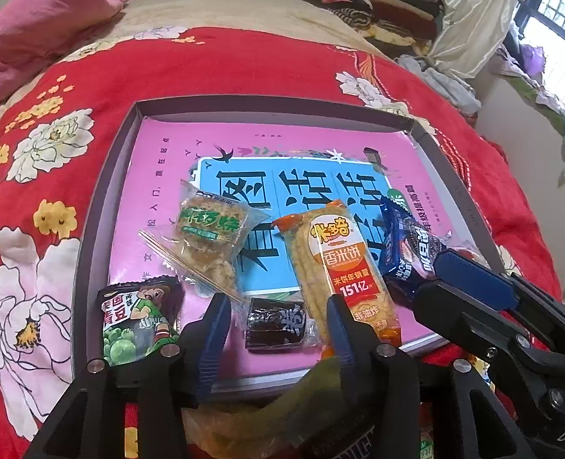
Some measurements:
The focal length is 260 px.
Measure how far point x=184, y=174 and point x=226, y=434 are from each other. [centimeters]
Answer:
Looks like 17.3 centimeters.
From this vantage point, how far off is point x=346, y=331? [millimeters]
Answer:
Somewhere near 91 millimeters.
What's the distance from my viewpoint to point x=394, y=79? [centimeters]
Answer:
Approximately 42.4 centimeters.
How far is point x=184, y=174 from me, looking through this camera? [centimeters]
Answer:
18.7 centimeters, roughly.
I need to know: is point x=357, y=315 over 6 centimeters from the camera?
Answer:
yes
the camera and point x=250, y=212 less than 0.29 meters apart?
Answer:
yes
